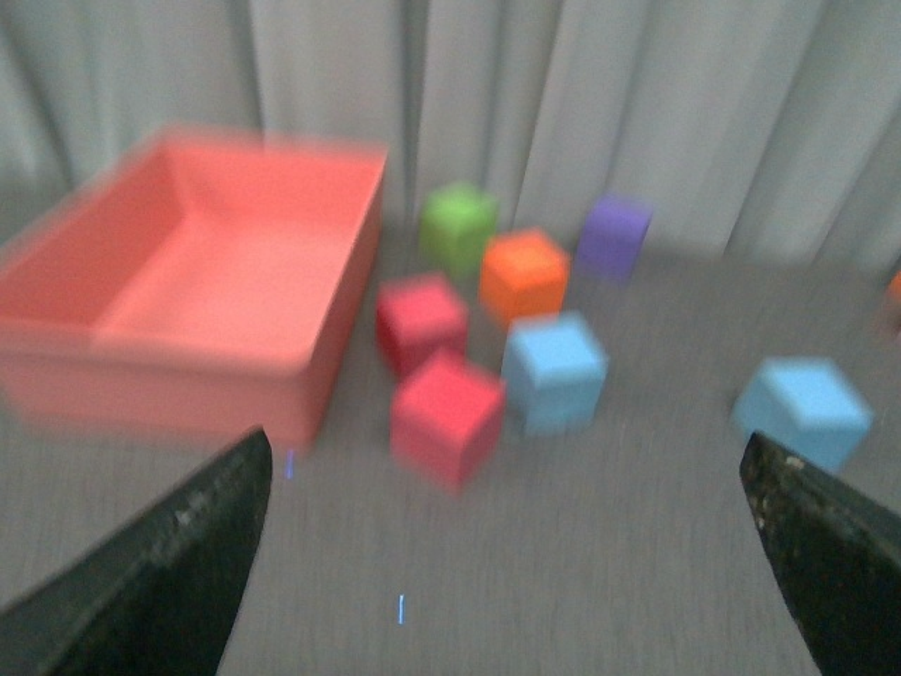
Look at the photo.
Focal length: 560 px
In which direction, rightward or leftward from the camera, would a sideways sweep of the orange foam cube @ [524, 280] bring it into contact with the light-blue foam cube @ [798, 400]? rightward
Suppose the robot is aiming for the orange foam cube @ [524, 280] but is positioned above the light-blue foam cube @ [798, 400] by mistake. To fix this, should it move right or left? left
